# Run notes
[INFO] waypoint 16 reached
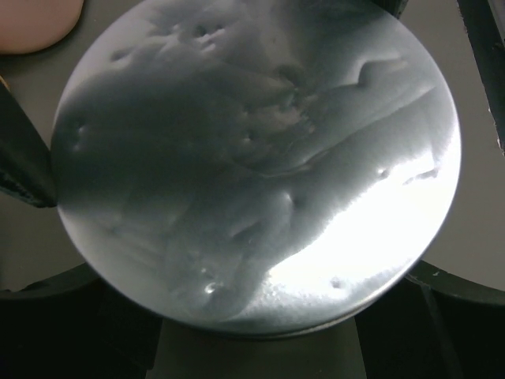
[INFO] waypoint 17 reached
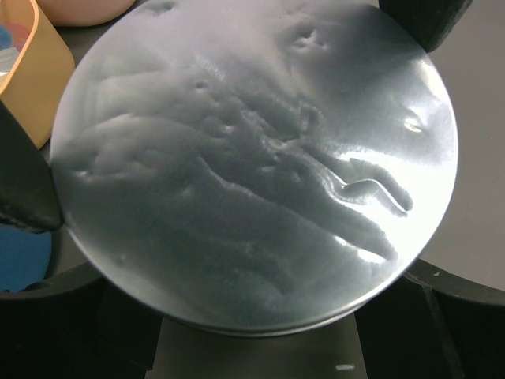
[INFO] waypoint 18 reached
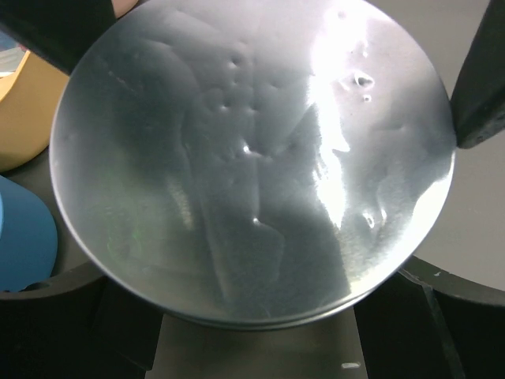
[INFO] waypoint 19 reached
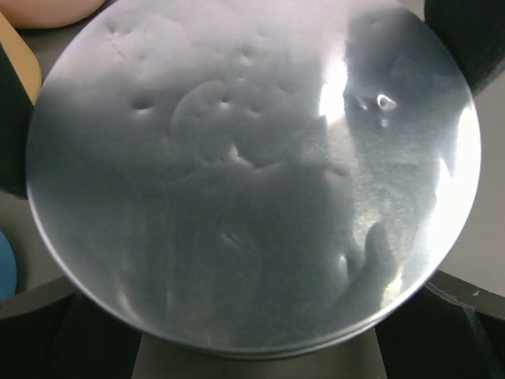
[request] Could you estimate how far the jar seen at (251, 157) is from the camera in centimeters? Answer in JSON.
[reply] {"answer_cm": 6.8}
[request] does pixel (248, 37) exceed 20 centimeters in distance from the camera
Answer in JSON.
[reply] {"answer": false}
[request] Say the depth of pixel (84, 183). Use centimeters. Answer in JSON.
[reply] {"answer_cm": 6.8}
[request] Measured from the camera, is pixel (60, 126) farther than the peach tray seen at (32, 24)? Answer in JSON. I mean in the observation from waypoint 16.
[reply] {"answer": false}
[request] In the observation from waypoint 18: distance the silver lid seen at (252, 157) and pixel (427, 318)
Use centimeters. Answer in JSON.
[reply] {"answer_cm": 5.5}
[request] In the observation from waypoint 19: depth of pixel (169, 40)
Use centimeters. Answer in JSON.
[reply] {"answer_cm": 7.6}
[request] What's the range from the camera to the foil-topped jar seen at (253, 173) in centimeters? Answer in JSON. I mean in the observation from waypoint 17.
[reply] {"answer_cm": 6.3}
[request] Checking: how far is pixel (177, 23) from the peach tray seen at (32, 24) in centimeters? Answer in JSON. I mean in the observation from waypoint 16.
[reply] {"answer_cm": 17.3}
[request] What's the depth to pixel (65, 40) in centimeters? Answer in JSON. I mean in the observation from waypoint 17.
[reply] {"answer_cm": 20.3}
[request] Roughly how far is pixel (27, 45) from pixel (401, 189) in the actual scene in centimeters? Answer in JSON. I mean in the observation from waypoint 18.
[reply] {"answer_cm": 8.9}
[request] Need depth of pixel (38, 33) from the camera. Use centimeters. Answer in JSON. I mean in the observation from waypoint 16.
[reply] {"answer_cm": 18.8}
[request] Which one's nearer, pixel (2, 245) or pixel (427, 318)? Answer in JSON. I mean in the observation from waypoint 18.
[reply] {"answer": "pixel (427, 318)"}
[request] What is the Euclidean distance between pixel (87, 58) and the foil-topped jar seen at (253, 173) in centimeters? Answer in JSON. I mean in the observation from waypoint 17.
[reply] {"answer_cm": 4.7}
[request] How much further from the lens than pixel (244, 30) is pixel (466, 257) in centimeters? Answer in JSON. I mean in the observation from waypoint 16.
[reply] {"answer_cm": 8.0}
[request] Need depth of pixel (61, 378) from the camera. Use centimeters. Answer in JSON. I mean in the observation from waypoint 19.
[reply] {"answer_cm": 7.8}
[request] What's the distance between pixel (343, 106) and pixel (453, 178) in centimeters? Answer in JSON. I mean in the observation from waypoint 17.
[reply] {"answer_cm": 2.6}
